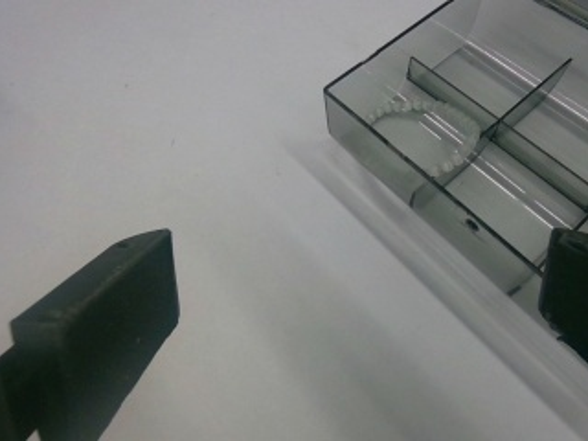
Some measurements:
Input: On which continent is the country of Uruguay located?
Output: Uruguay is located in South America.
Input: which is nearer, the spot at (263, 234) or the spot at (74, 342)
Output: the spot at (74, 342)
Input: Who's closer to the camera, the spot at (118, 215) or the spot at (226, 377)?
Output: the spot at (226, 377)
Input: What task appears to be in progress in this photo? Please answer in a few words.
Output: Handling jewellery in an organiser.
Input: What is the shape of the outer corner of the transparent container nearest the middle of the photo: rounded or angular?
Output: The corner of the container is angular.
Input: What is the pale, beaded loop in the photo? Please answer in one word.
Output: Bracelet
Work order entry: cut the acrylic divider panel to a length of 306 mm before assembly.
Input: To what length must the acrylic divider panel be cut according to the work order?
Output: The acrylic divider panel must be cut to a length of 306 mm.
